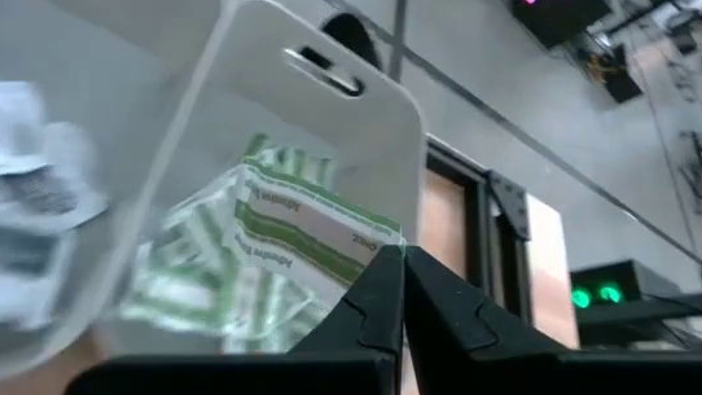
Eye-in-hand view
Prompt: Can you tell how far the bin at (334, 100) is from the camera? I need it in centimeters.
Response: about 28.7 centimeters

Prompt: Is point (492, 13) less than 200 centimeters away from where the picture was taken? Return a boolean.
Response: false

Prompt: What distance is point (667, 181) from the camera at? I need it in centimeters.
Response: about 347.4 centimeters

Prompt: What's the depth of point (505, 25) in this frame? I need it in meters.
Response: about 2.566 meters

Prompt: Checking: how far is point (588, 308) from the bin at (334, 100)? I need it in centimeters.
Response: about 139.1 centimeters

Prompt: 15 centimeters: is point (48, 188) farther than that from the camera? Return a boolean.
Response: true

